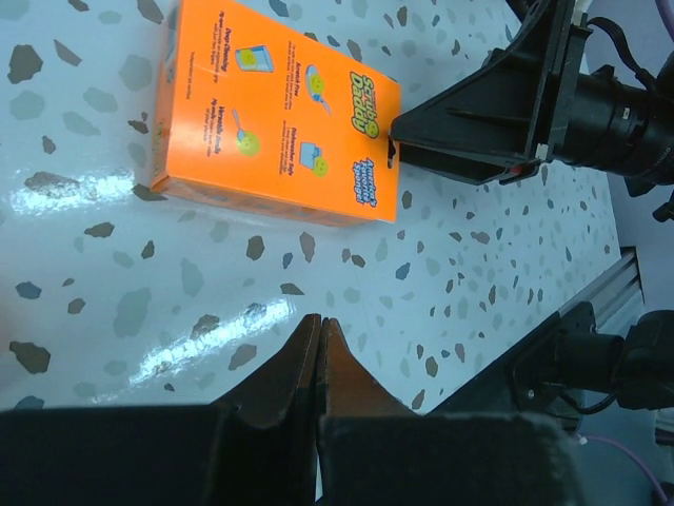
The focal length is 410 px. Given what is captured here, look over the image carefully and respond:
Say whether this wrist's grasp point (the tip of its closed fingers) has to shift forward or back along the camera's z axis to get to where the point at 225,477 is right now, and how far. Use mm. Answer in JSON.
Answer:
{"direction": "back", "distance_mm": 111}

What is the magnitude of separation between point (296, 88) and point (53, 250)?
0.152 m

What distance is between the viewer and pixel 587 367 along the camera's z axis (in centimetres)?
42.2

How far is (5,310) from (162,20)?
17.5 cm

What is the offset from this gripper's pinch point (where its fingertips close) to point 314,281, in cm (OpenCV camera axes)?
(-1.2, -0.7, 13.9)

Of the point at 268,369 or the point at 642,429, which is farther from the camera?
the point at 642,429

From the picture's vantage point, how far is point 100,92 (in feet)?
0.698

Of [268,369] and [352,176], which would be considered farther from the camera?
[352,176]

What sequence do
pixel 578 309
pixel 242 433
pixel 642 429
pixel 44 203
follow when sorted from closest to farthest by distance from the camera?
pixel 242 433, pixel 44 203, pixel 578 309, pixel 642 429

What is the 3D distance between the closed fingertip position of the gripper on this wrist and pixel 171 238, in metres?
0.126

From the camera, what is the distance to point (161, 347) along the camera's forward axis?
22.5 centimetres

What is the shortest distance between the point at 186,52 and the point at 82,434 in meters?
0.209

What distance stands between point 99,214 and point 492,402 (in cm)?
37.0

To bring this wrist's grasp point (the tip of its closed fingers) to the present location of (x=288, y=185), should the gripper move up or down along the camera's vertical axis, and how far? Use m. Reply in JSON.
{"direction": "up", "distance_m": 0.064}

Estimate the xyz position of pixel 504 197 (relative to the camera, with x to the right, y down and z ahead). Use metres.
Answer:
(0.173, -0.063, 0.438)

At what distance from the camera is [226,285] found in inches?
9.79

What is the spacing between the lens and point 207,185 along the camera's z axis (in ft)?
0.675

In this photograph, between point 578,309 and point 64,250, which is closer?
point 64,250

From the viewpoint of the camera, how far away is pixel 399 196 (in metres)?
0.342

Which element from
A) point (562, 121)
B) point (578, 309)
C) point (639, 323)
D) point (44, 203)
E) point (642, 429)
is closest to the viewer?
point (44, 203)

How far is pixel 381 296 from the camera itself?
12.76 inches

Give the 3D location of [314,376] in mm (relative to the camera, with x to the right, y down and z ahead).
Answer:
(-7, 27, 91)

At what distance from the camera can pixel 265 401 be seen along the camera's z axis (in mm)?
76

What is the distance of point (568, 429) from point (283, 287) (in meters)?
0.405

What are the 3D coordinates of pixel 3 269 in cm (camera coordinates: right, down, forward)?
(-15.5, 0.6, 18.6)

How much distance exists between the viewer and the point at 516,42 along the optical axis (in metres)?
0.236

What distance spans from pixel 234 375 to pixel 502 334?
289 millimetres
